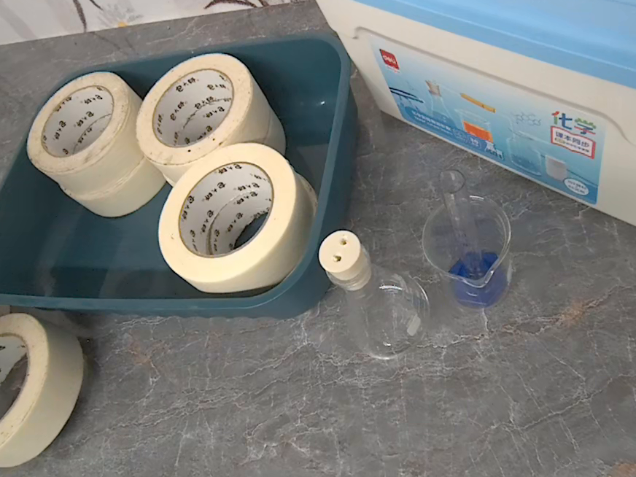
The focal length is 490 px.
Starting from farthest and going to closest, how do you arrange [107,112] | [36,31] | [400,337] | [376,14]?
[36,31] → [107,112] → [400,337] → [376,14]

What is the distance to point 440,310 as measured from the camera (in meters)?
0.372

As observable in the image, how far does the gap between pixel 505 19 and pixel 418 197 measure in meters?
0.197

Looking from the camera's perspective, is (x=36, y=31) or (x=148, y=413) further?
(x=36, y=31)

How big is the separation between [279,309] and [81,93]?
31.9 centimetres

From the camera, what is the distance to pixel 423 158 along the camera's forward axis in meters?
0.444

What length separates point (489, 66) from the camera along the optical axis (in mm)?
296

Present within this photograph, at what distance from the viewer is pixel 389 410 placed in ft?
1.159

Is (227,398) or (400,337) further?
(227,398)

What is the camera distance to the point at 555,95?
27.6cm

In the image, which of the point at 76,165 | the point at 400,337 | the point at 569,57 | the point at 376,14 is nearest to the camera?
the point at 569,57

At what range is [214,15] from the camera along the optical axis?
661 millimetres

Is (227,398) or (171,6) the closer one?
(227,398)

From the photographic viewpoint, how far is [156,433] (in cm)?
42.1

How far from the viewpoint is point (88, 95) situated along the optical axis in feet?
1.747

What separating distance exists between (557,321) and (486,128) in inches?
5.54

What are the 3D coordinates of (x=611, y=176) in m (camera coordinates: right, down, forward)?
(0.191, -0.038, 0.301)

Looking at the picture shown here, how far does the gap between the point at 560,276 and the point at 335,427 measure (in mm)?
198

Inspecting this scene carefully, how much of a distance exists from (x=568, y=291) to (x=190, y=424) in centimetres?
31.4

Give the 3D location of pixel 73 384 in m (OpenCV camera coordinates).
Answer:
(-0.207, 0.118, 0.446)

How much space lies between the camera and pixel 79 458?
44.0 cm

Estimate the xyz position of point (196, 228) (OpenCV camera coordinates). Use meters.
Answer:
(-0.099, -0.007, 0.431)

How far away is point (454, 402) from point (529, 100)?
0.644ft
